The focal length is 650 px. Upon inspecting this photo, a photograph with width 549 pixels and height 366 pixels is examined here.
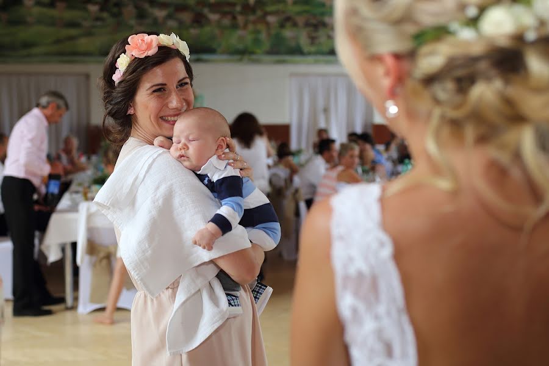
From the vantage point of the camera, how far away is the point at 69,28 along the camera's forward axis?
16375 millimetres

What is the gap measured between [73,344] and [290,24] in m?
13.7

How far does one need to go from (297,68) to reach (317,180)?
10.00m

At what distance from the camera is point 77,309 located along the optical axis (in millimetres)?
5820

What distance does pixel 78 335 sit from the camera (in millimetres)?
5035

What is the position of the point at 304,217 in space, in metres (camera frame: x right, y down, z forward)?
(0.36, 0.42, 7.93)

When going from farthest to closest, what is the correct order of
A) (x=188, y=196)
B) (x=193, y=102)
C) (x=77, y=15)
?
(x=77, y=15) > (x=193, y=102) > (x=188, y=196)

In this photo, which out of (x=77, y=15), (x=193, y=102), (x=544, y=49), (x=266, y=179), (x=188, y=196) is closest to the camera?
(x=544, y=49)

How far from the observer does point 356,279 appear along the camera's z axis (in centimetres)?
95

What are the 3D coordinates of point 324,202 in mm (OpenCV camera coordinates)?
(77, 30, 992)

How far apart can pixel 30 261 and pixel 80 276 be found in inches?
17.5

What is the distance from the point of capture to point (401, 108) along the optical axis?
0.93 meters

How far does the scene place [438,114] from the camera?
0.88 meters

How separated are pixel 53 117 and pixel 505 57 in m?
5.47

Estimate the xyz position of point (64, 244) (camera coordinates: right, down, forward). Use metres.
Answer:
(-2.08, 0.61, 6.39)

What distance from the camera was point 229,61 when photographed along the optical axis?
17141mm

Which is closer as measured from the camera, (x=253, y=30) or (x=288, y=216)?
(x=288, y=216)

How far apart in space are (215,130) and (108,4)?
1574cm

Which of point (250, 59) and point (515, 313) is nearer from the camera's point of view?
point (515, 313)

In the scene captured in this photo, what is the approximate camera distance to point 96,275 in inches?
221

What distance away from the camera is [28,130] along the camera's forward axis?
18.4 feet

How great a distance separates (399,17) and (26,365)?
13.7ft

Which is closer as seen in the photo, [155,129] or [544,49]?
[544,49]
